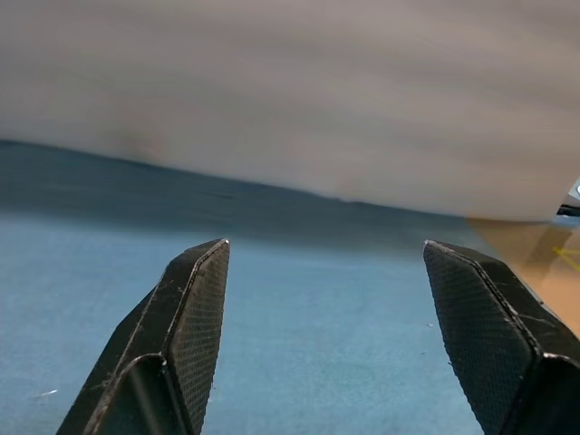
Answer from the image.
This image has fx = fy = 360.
In this image, the depth of pixel (286, 290) is roughly 14 in.
From the viewpoint of this photo, pixel (357, 394) is 10 in away.
The vector from pixel (286, 290) to pixel (526, 345) has a length of 11 in.
In camera coordinates, pixel (159, 285) has a depth of 3 in.
When pixel (347, 369) and pixel (526, 345) are compared by distance to the camera, the closer is pixel (526, 345).
The distance from the camera to pixel (366, 313) is 13 in.
Along the camera's viewing axis, pixel (29, 283) is 12 in out.
